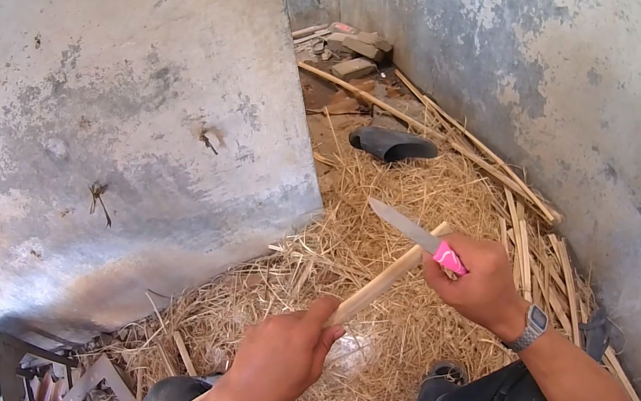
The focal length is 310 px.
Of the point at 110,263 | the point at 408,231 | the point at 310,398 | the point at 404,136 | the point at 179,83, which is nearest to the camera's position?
the point at 408,231

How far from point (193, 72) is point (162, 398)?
457mm

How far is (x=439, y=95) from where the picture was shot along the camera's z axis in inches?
46.85

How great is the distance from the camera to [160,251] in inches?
27.45

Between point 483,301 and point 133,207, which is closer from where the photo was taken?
point 483,301

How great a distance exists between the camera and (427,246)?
27.6cm

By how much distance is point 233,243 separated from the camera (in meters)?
0.802

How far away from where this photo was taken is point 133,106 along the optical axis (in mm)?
396

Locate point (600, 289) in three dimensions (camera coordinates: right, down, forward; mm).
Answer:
(887, 273, 630)

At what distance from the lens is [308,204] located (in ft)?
2.634

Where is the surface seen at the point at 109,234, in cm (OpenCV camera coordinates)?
(-47.4, 6.8, 55.9)

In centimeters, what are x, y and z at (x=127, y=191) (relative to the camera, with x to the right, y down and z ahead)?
(-37.7, -2.3, 50.8)

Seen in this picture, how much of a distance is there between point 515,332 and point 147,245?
0.750 metres

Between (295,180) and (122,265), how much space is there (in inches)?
19.78

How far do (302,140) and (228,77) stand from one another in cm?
21.8

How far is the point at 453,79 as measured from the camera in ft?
3.476

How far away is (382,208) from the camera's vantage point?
26.1 centimetres

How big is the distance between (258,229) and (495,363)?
0.751 meters

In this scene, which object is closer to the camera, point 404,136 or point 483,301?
point 483,301

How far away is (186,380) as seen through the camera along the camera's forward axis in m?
0.346

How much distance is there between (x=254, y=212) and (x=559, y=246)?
0.934m

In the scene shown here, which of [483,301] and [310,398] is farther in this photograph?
[310,398]

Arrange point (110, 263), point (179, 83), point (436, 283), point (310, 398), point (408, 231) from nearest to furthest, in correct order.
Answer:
1. point (408, 231)
2. point (436, 283)
3. point (179, 83)
4. point (110, 263)
5. point (310, 398)
